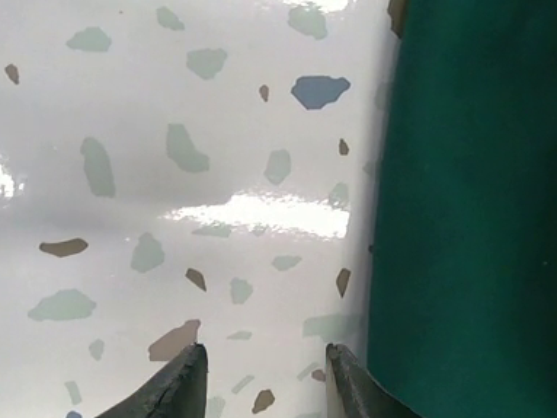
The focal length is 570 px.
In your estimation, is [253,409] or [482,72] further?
[253,409]

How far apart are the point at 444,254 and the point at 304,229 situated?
5.2cm

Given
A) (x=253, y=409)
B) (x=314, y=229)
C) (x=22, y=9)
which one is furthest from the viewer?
(x=253, y=409)

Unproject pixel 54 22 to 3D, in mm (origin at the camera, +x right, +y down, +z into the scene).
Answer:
(-61, -50, 161)

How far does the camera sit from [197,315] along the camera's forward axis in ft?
0.674

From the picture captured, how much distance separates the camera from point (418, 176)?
19.8 centimetres

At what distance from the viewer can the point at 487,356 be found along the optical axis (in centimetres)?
22.1

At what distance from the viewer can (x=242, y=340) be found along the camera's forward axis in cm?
21.5

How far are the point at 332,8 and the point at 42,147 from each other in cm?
9.7

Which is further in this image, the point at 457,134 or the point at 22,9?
the point at 457,134

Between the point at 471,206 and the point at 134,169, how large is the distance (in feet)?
0.382

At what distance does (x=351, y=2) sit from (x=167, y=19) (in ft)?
0.187

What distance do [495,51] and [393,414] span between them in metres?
0.137

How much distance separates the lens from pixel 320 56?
185 mm

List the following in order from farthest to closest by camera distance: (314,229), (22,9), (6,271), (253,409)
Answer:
(253,409) > (314,229) > (6,271) > (22,9)

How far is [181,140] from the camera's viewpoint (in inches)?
7.16

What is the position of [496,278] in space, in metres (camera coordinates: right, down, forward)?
(0.083, 0.027, 0.211)

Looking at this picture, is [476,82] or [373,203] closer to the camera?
[476,82]

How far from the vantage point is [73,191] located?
0.582ft

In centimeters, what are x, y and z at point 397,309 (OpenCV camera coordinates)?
(4.5, 3.8, 21.2)

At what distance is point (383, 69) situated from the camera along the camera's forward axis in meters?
0.193

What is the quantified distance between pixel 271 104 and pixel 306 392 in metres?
0.122

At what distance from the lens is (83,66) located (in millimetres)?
166
